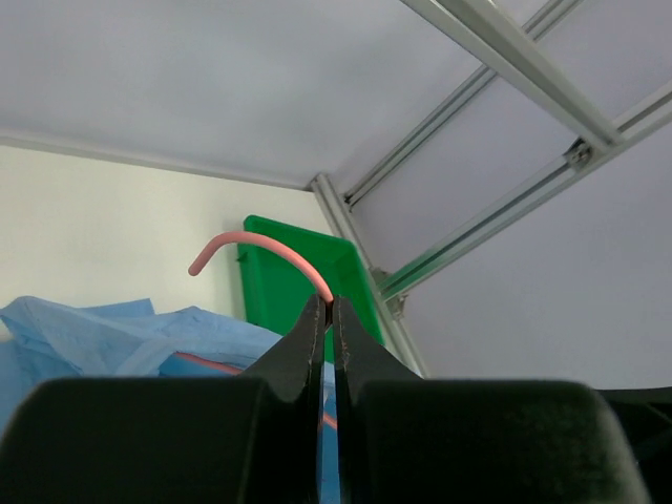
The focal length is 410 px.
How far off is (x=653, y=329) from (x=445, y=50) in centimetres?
56.7

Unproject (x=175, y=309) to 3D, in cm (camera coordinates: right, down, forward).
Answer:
(-22.4, 7.4, 56.5)

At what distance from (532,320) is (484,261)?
141 millimetres

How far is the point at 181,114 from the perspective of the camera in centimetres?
63.0

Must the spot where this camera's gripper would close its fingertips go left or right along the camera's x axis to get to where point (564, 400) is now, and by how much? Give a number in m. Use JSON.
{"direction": "right", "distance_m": 0.020}

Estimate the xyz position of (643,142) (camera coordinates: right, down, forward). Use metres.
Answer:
(0.470, -0.175, 0.622)

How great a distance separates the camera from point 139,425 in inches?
1.25

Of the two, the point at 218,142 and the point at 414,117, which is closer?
the point at 218,142

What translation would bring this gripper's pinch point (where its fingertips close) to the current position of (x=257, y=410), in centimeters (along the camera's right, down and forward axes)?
(-0.5, -0.7, -11.6)

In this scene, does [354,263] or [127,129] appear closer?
[127,129]

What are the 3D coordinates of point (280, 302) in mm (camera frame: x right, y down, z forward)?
(-96, 79, 691)

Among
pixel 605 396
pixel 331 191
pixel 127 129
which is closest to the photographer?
pixel 605 396

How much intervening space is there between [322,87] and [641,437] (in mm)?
632

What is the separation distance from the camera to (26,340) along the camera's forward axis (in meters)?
0.411

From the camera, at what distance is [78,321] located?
42.8 cm

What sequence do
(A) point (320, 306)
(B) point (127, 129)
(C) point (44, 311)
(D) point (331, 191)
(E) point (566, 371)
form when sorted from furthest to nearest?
1. (D) point (331, 191)
2. (E) point (566, 371)
3. (B) point (127, 129)
4. (C) point (44, 311)
5. (A) point (320, 306)

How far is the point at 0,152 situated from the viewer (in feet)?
1.724

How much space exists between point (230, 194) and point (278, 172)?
140 millimetres

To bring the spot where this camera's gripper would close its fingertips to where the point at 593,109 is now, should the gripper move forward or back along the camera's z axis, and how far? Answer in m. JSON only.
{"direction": "forward", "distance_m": 0.274}

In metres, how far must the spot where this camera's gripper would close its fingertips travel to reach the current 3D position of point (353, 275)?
0.644

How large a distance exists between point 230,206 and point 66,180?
256 mm

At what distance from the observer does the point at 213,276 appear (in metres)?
0.635

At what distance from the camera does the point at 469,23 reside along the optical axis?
0.260 meters

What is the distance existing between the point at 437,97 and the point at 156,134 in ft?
1.787

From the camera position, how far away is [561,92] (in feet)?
1.220

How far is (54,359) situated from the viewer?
0.412 m

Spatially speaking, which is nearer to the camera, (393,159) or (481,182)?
(481,182)
